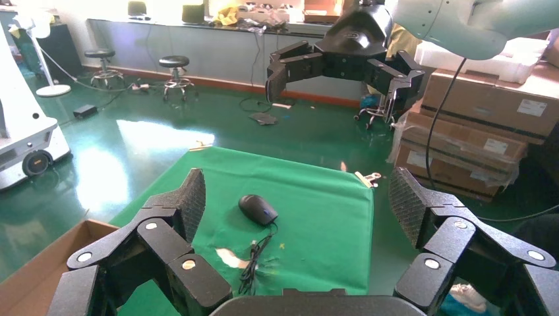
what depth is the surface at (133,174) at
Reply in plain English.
About 2.0 m from the camera.

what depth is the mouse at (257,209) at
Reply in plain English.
About 0.7 m from the camera.

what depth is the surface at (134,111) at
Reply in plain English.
About 2.7 m from the camera.

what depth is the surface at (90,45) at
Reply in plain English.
About 3.6 m from the camera.

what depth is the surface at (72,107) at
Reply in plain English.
About 2.8 m from the camera.

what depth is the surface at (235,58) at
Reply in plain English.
About 3.2 m from the camera.

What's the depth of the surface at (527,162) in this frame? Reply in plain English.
About 2.1 m.

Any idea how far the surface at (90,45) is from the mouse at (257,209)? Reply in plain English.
4.1 m

